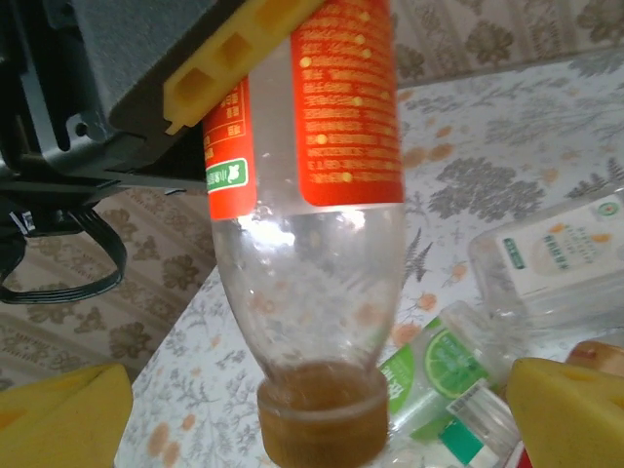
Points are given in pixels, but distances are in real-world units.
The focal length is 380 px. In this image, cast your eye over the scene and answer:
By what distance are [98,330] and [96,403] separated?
628mm

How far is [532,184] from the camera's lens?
0.380 m

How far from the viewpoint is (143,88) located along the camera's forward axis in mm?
74

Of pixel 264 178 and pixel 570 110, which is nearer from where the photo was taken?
pixel 264 178

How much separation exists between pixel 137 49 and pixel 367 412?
102 mm

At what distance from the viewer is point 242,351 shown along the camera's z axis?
491 mm

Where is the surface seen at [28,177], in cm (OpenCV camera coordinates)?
(-6.8, -1.3, 8.9)

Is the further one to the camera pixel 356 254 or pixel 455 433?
pixel 455 433

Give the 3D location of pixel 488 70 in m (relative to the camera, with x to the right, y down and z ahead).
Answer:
(0.250, -0.235, 0.543)

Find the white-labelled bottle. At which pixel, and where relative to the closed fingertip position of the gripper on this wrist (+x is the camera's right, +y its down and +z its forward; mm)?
[557, 259], offset (173, -17, 177)

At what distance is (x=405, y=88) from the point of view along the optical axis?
2.101 ft

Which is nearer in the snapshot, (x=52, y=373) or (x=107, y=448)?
(x=107, y=448)

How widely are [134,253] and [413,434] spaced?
1.748 ft

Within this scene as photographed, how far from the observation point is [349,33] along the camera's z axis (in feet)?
0.294

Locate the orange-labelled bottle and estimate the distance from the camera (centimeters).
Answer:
(336, 146), 8.9 centimeters

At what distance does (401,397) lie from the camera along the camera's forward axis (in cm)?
27.4

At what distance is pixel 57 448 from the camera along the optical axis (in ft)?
0.225

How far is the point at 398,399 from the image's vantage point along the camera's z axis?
0.902 ft
